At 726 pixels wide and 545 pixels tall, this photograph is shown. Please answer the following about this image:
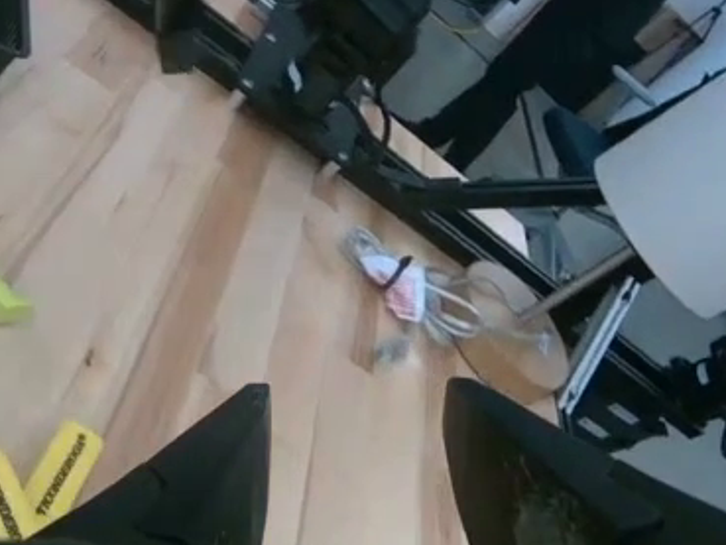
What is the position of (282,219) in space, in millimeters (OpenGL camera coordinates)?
(-66, 43, -515)

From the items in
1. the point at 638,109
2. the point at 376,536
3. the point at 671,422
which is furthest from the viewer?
the point at 638,109

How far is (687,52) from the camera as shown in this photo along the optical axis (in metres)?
3.738

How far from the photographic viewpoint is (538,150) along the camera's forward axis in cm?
378.2

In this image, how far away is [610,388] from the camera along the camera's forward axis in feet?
2.528

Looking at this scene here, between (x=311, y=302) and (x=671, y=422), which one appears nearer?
(x=311, y=302)

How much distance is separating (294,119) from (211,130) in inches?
3.38

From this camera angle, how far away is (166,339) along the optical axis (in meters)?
0.367

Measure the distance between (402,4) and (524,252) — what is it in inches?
13.97

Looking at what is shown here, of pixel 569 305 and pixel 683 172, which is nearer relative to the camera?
pixel 683 172

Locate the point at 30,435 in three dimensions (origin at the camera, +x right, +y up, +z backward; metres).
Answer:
(-0.155, -0.076, -0.282)

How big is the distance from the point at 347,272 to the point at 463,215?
0.209m

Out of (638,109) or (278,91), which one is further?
(638,109)

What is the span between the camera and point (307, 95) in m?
0.569

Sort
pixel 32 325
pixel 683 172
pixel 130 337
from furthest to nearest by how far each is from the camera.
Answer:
pixel 683 172 > pixel 130 337 > pixel 32 325

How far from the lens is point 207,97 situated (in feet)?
1.780

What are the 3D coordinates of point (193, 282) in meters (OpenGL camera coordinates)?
(-0.111, -0.006, -0.408)

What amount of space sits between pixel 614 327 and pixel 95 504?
67.2cm

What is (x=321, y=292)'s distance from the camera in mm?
495

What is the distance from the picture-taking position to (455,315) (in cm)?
56.1

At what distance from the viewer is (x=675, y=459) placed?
2.756m

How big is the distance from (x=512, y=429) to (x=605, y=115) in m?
3.727

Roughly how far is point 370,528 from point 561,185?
0.375 m
